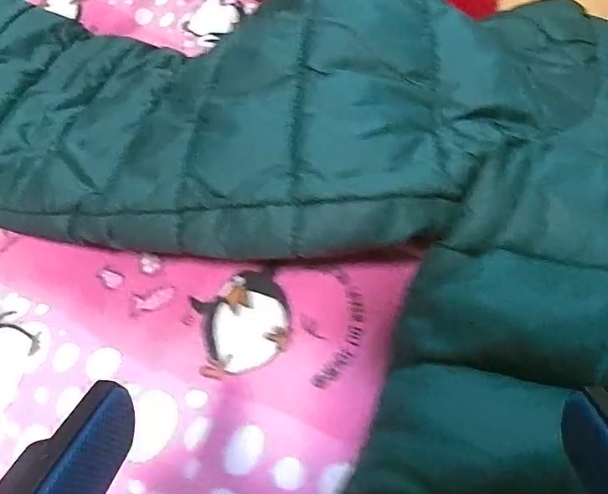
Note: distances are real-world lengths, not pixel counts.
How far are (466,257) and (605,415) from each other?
85mm

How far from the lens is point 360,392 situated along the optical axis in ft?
0.523

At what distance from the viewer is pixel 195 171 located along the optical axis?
18.9 centimetres

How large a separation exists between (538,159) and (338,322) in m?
0.095

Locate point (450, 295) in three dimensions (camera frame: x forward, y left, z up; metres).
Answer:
(0.159, -0.047, -0.016)

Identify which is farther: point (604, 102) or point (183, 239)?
point (604, 102)

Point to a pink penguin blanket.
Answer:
(37, 340)

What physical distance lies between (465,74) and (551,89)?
6.3cm

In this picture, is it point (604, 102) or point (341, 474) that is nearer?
point (341, 474)

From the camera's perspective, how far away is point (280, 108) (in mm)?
190

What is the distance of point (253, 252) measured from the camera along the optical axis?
17.9cm

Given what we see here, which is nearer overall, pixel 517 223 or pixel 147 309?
pixel 517 223

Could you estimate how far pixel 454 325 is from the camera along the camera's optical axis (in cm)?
15.3

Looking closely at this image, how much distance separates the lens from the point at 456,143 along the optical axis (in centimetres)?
17.3

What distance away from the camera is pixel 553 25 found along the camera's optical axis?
0.850 feet

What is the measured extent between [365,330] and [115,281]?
0.375ft

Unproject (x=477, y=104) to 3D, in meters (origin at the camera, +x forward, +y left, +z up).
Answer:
(0.186, -0.066, 0.055)

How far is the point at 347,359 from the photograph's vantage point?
0.168m
